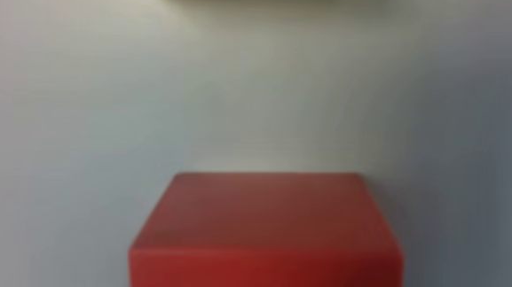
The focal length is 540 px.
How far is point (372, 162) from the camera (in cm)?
12.2
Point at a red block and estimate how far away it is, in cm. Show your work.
Pixel: (267, 275)
Opposite edges: (131, 279), (401, 279)
Size in the image = 401 - 131 = 270 px
Actual size ≈ 4.2 cm
Depth = focal length * actual size / size in the image = 540 * 4.2 / 270 = 8.4 cm
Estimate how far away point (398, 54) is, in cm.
11.5
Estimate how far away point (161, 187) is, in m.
0.127
